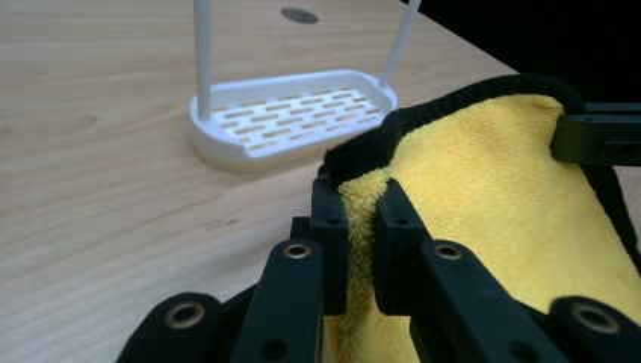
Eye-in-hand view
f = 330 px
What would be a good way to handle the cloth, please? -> Grip its edge firmly and lift gently.
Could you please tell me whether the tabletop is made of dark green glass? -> No, the tabletop is actually light-coloured with a wood-grain look.
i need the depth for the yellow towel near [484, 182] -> 14.6 centimetres
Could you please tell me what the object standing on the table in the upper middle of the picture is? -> It is a white rack with a slotted base and upright posts.
